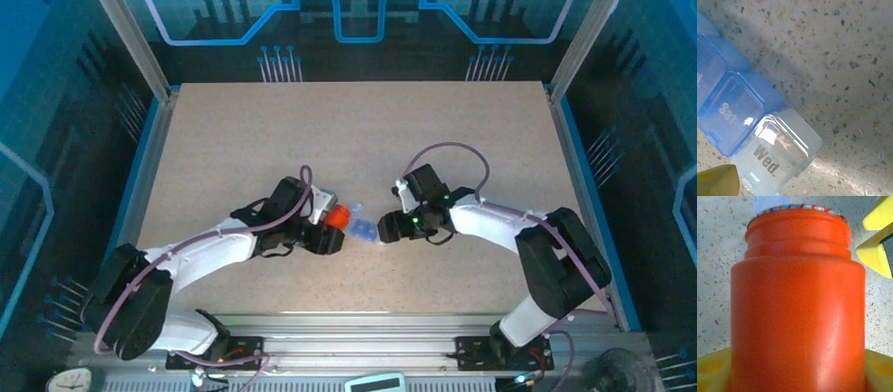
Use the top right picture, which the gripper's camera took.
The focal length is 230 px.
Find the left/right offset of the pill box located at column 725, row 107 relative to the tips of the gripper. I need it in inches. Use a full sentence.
For the fingers to line up with the pill box located at column 725, row 107, the hand should shift 1.8 in to the left.
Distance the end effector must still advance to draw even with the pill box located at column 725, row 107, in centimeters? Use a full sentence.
The approach-axis offset between the TCP and the pill box located at column 725, row 107 is 3.0 cm.
